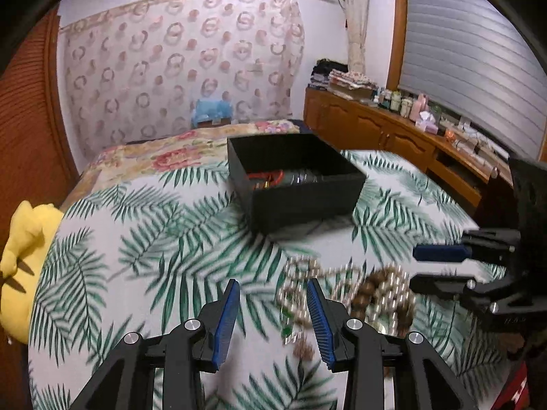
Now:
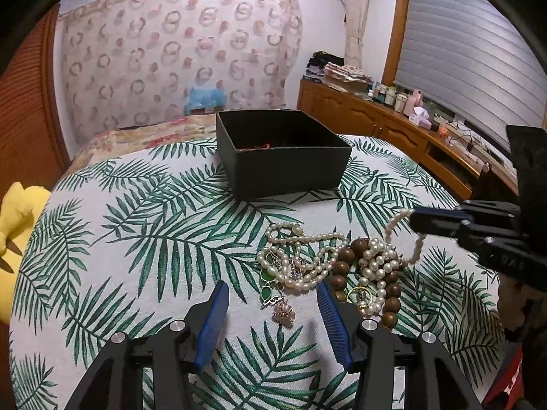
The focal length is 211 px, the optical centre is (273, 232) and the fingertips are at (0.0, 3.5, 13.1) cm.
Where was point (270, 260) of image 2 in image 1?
[290, 297]
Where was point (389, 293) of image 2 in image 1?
[401, 324]
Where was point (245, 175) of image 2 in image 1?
[261, 211]
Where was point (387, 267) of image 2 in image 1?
[400, 298]
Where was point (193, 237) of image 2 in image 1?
[212, 275]
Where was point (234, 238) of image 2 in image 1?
[253, 275]
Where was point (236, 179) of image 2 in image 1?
[253, 215]
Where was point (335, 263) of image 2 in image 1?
[355, 299]
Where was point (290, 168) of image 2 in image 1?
[305, 200]
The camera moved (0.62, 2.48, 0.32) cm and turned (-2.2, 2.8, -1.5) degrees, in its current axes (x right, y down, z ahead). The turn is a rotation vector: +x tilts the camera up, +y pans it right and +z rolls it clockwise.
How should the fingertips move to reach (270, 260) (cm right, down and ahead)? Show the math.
Match in image 1: (290, 297)
Lens distortion: too large to triangulate
Depth by eye ≈ 16.5 cm
Right of the camera = (x − centre x) × depth ÷ focal length = (270 − 273) × 16.5 ÷ 211 = -0.2 cm
Down from the camera = (y − centre y) × depth ÷ focal length = (260 − 232) × 16.5 ÷ 211 = 2.2 cm
From the fingertips = (right, down, depth) − fingertips = (-0.2, 2.2, 16.5) − (0.0, 3.5, 13.1) = (-0.2, -1.3, 3.4) cm
Would closing now pinch that exact spot? no
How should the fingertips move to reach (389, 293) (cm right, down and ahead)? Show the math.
Match in image 1: (401, 324)
Lens distortion: too large to triangulate
Depth by eye ≈ 14.7 cm
Right of the camera ≈ 9.3 cm
Down from the camera ≈ 5.0 cm
From the fingertips = (right, down, depth) − fingertips = (9.3, 5.0, 14.7) − (0.0, 3.5, 13.1) = (9.3, 1.5, 1.6) cm
Would closing now pinch that exact spot? no
